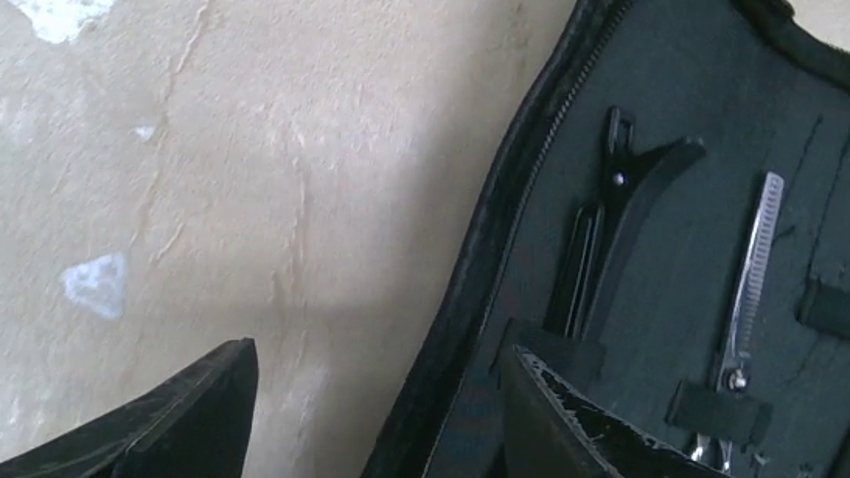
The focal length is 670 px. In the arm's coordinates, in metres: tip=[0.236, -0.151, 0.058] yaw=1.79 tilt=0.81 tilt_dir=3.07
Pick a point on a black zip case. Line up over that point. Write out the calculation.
Black zip case: pixel (690, 96)
Spot straight below the gripper: (334, 320)
Offset right in the image ≈ 0.108 m
Offset up in the image ≈ 0.067 m
Image right, in the arm's axes = (cos(yaw), sin(yaw)) = (cos(1.79), sin(1.79)) = (-0.217, 0.976)
Image up, in the arm's axes = (-sin(yaw), cos(yaw)) = (-0.976, -0.217)
Move = offset right × image right + offset up × image up = 0.108 × (-0.217, 0.976) + 0.067 × (-0.976, -0.217) = (-0.089, 0.091) m
Goal = tip + move = (0.236, -0.151) + (-0.089, 0.091) = (0.147, -0.060) m
Length of the move = √((-0.089)² + 0.091²) = 0.127 m
Lined up before moving (within 0.02 m)? 0.127 ≥ 0.02, so no
